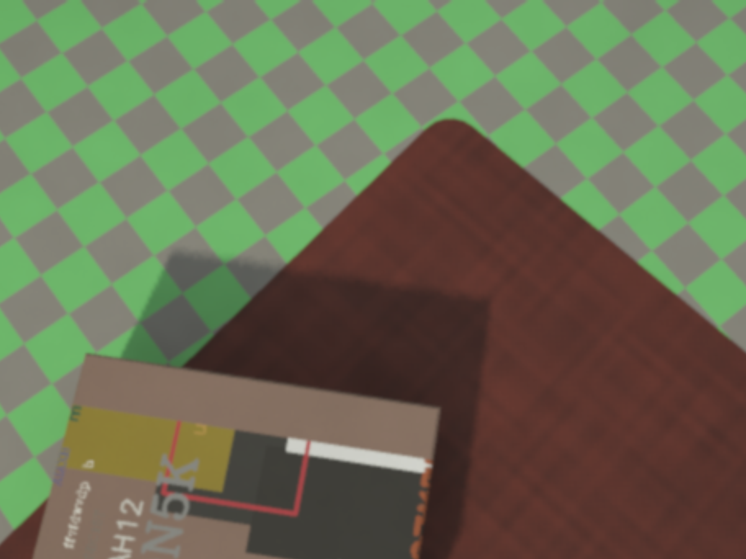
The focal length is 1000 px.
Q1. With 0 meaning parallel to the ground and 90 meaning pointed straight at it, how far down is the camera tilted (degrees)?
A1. 71 degrees

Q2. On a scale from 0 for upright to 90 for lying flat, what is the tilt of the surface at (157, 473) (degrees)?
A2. 90 degrees

